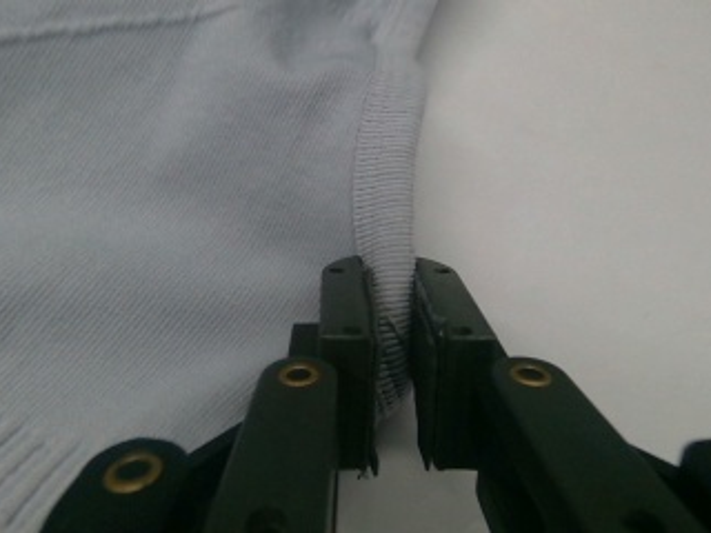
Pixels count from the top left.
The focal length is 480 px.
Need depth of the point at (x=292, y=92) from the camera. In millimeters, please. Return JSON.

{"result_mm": 143}

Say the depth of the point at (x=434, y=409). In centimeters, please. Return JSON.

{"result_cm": 7.6}

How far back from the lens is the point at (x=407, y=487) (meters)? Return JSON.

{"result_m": 0.107}

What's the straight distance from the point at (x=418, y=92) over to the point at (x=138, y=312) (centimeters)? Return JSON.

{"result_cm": 9.3}

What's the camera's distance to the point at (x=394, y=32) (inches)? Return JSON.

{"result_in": 6.4}

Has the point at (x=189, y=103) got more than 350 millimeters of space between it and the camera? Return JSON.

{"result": false}

